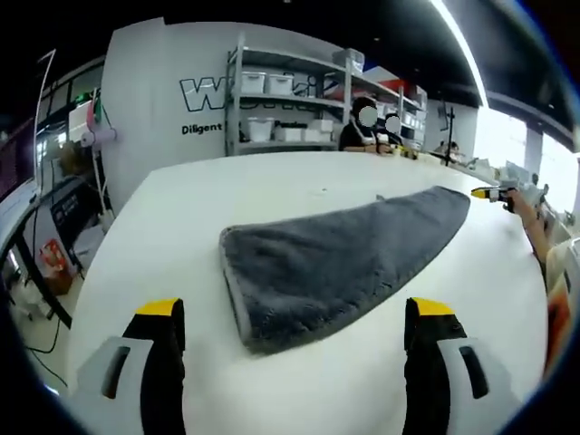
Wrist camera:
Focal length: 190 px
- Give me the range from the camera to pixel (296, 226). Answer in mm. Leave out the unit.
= 261
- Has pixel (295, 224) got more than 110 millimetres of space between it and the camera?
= yes
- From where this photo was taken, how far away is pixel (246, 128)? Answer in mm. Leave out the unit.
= 2295
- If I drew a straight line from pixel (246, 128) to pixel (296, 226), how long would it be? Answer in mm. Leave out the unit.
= 2439
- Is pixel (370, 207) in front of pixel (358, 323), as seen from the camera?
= no
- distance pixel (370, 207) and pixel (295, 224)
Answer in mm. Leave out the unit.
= 153
